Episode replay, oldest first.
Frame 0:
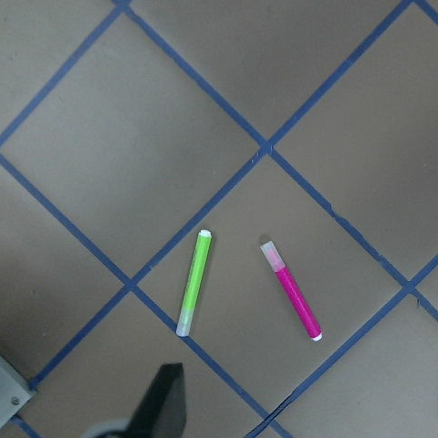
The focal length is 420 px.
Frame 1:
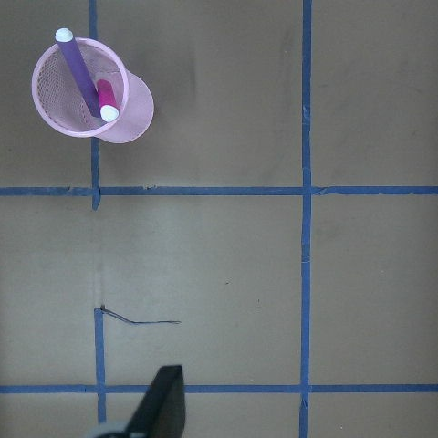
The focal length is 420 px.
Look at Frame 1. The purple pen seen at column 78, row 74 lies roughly 34.9 centimetres from the fingertips.
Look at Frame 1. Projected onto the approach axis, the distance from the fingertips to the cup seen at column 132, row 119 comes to 28.4 centimetres.
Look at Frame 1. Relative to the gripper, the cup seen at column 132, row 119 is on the left.
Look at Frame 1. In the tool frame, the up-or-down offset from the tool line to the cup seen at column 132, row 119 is 12.7 centimetres up.
